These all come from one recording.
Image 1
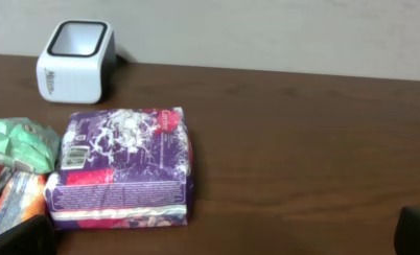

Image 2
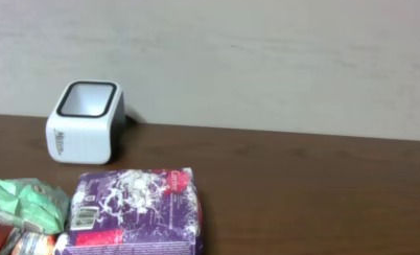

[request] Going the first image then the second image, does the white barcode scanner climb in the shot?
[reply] No
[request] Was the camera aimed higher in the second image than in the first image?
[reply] Yes
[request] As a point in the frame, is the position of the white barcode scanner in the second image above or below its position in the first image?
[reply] Below
